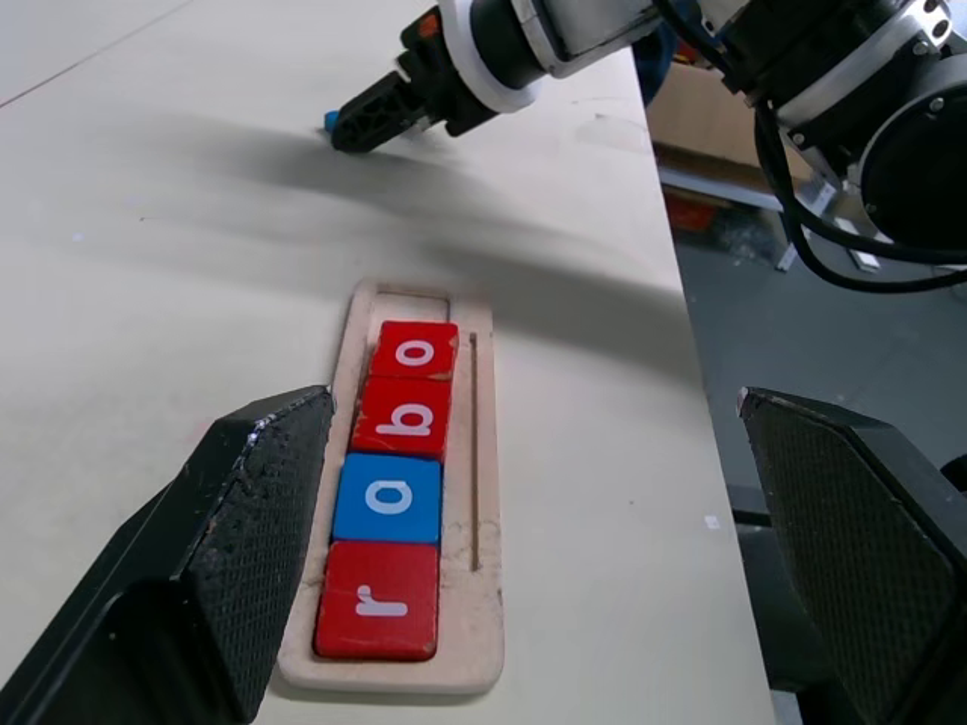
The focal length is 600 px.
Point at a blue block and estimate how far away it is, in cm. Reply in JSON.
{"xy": [387, 502], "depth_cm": 18.3}
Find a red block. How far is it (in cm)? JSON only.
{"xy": [378, 612], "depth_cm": 15.9}
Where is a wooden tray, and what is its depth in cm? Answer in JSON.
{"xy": [469, 663], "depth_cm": 15.9}
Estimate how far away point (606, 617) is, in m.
0.180
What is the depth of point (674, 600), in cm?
18.9
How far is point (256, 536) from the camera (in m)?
0.071
